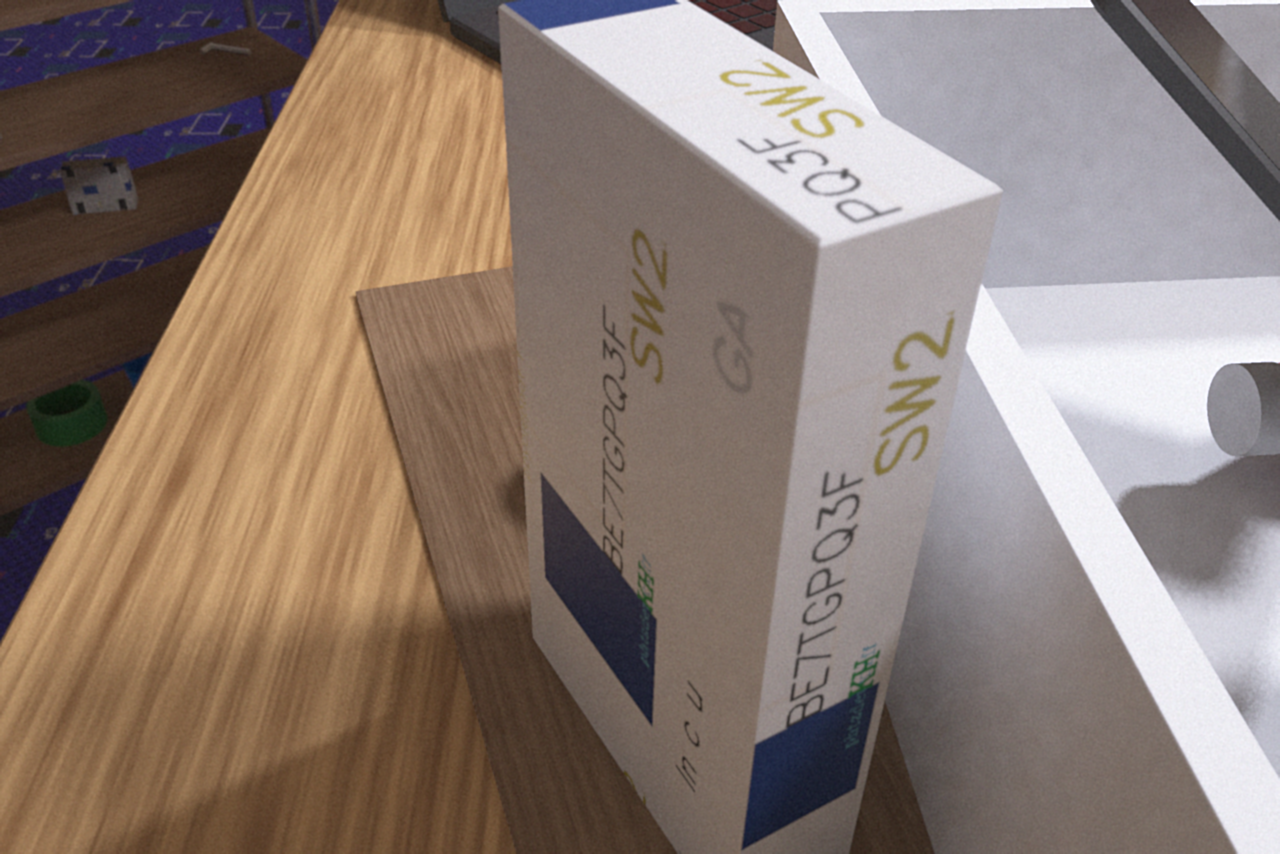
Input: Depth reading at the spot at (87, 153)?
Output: I'd say 2481 mm.
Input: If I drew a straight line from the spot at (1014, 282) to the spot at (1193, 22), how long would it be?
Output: I'd say 152 mm.
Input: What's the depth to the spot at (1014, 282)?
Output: Depth: 499 mm.
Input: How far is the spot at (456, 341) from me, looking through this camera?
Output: Roughly 468 mm from the viewpoint.
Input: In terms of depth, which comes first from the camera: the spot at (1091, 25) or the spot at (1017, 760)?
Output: The spot at (1017, 760) is in front.
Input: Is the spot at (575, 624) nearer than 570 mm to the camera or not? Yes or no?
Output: Yes.
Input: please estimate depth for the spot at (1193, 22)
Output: The camera is 360 mm from the spot at (1193, 22).
